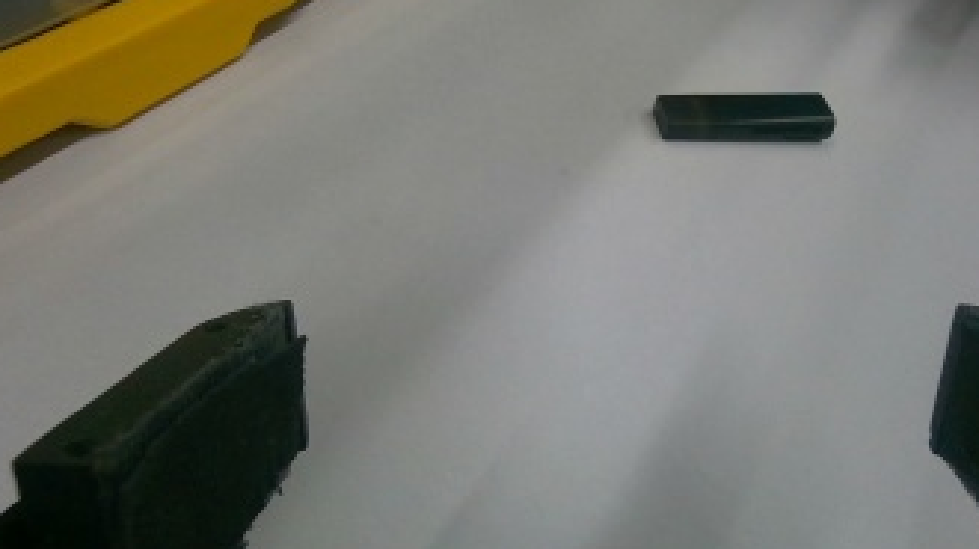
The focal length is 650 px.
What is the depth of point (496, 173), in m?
0.201
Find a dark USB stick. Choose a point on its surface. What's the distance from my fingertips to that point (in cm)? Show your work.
Where the fingertips would meet: at (615, 325), depth ≈ 11.4 cm
Dark USB stick: at (698, 117), depth ≈ 21.5 cm
Ahead = object depth − fingertip depth = 21.5 − 11.4 = 10.1 cm
Right of the fingertips ≈ 3.6 cm
Down from the fingertips ≈ -6.3 cm
Distance = √(ahead² + right² + down²) = √(10.1² + 3.6² + (-6.3)²) = 12.4 cm
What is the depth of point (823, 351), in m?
0.176
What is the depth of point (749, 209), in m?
0.206
